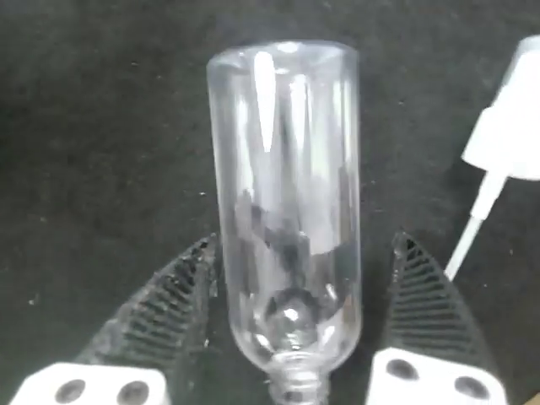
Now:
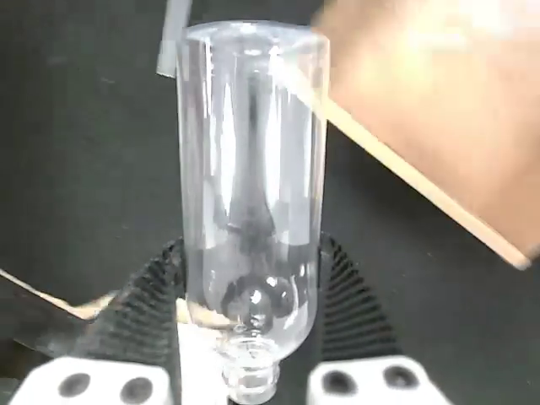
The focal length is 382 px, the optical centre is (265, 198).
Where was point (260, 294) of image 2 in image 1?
moved
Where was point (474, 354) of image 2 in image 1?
out of view
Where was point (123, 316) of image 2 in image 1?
on the gripper
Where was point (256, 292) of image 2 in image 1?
moved
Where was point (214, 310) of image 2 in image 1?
moved
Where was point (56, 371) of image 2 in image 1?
on the gripper
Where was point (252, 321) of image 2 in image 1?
moved
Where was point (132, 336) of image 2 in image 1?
on the gripper
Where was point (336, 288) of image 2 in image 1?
on the gripper
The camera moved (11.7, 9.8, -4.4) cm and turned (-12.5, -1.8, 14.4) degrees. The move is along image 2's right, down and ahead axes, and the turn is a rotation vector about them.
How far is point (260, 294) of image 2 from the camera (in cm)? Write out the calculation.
Match in image 1: it moved, so can't triangulate
Depth: about 10.9 cm
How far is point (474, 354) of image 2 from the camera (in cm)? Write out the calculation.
Match in image 1: out of view, so can't triangulate
Depth: about 27.4 cm
